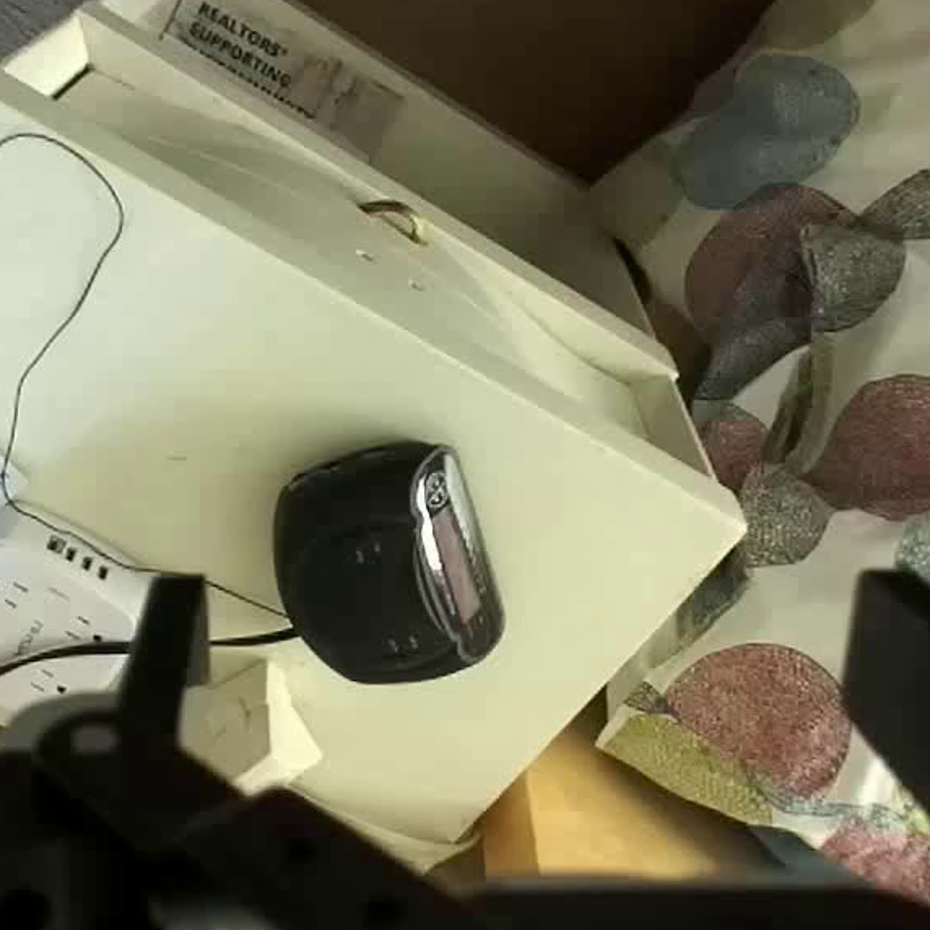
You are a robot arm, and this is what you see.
### Does a 20 cm opening suffice to grasp the black clock radio across its width? Write 1 for yes and 0 for no.
1

### Camera distance of the black clock radio? Report lengths in centimeters.
60.5 cm.

